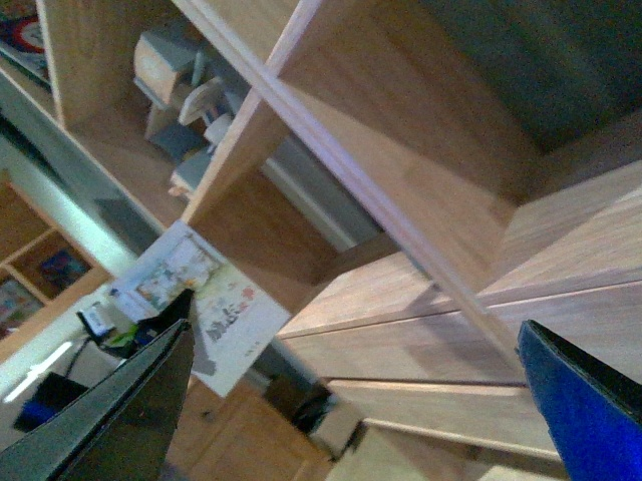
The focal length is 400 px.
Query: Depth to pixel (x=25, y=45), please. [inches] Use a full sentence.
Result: The range from the camera to pixel (x=25, y=45) is 30.5 inches.
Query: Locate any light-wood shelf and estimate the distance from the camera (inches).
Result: (x=420, y=201), 17.6 inches
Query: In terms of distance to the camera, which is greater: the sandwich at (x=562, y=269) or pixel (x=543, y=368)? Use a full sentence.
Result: I can't answer that: there isn't a sandwich in the photo.
